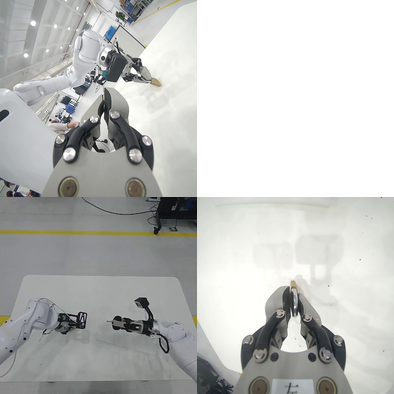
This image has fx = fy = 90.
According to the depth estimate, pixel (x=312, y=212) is 12.1 cm from the camera.
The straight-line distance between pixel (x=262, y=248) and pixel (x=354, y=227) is 14.7 cm.
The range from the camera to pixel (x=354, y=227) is 11.8 cm.
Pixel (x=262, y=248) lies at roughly 15.4 cm from the camera.
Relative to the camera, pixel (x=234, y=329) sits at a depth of 25.2 cm.
